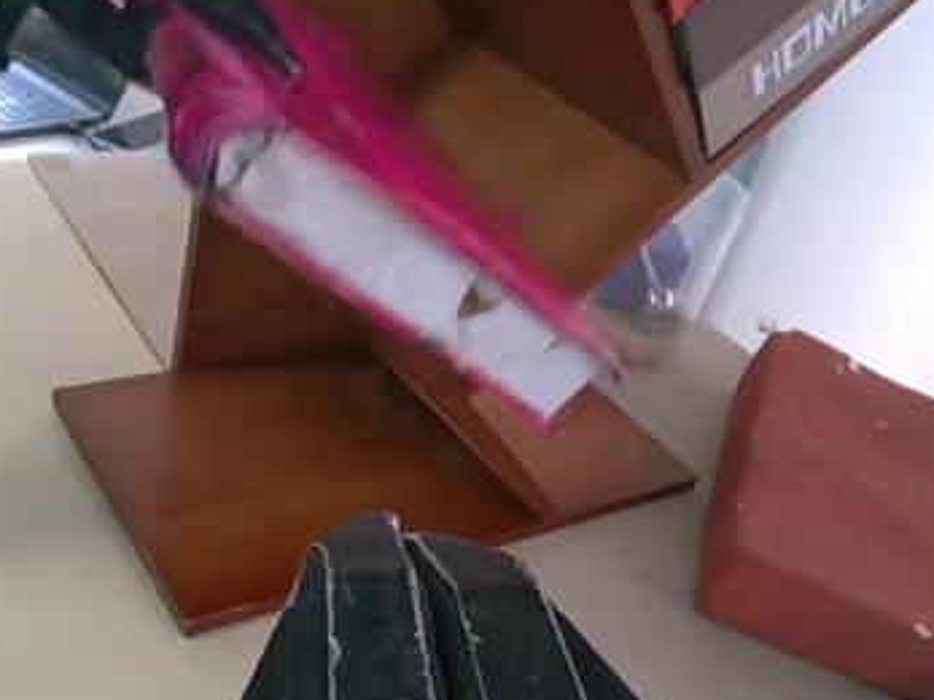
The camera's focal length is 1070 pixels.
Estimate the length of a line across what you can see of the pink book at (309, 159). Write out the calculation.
Actual span ~ 17.1 cm
Opposite edges: (167, 7), (554, 419)
Span in pixels = sqrt((554 - 167)**2 + (419 - 7)**2) = 565 px
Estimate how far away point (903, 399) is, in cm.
60.0
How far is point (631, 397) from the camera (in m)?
0.639
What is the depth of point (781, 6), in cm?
34.3
